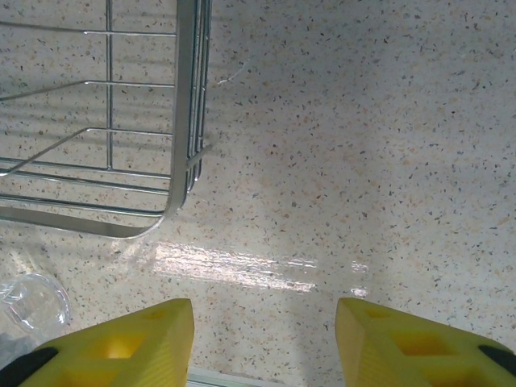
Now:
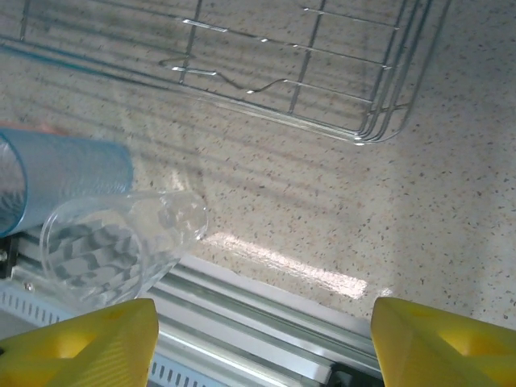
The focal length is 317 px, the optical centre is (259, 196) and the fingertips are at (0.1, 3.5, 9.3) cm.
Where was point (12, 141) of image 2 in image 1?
out of view
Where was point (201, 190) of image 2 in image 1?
[51, 268]
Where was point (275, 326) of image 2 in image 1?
out of view
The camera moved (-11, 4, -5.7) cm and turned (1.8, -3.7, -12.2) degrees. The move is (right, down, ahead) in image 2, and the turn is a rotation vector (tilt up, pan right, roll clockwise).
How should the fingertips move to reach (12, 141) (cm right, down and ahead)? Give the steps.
Same point in image 1: out of view, so can't triangulate
Estimated depth: about 21.4 cm
Right of the camera: about -16.9 cm
Down from the camera: about -3.8 cm
Offset = (right, down, depth) - fingertips = (-16.9, -3.8, 21.4) - (0.1, 3.5, 9.3) = (-17.0, -7.3, 12.1) cm
Between the fingers? no
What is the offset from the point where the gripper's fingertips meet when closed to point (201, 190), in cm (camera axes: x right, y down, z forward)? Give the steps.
Same point in image 1: (51, 268)
Lens distortion: small
Without the rotation = (51, 268) rotated by (-1.8, 3.7, 12.2) degrees = (67, 233)
Shift in x = 67 - 201 = -134 px
Pixels from centre = 67 - 259 = -192 px
Depth = (focal length * move right - pixels from centre * move ahead) / shift = (317 * (-11) - (-192) * (-5.7)) / (-134) = (-3487 - 1094.4) / (-134) = -4581.4 / (-134) = 34.2 cm
Right of the camera = (x - centre x) * depth / focal length = (201 - 259) * 34.2 / 317 = -6.3 cm
Down from the camera = (y - centre y) * depth / focal length = (190 - 196) * 34.2 / 317 = -0.6 cm
Offset = (right, down, depth) - fingertips = (-6.3, -0.6, 34.2) - (0.1, 3.5, 9.3) = (-6.4, -4.1, 24.9) cm
Between the fingers? no
